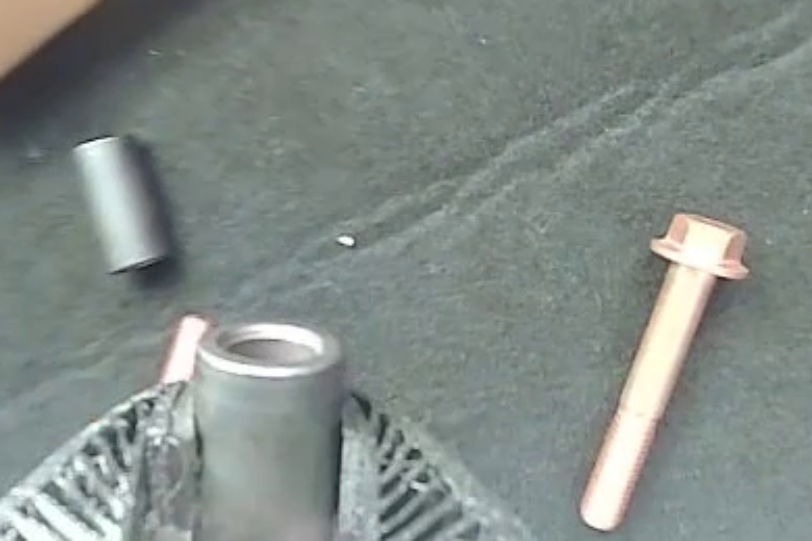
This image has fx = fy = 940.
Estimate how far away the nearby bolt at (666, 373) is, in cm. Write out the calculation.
Real size ≈ 6.8 cm
Edge pixels: (634, 490), (709, 219)
Size in the image = √((709 - 634)² + (490 - 219)²) = 281 px
Depth = focal length · real size / size in the image = 940 · 6.8 / 281 = 22.7 cm
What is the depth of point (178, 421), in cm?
12.3
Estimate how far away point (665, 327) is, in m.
0.212
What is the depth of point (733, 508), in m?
0.221
